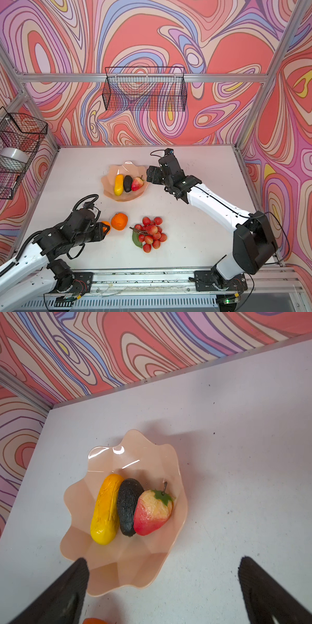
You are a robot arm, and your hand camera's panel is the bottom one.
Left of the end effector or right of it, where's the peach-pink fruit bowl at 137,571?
left

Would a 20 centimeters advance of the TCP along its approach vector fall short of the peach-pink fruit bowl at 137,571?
no

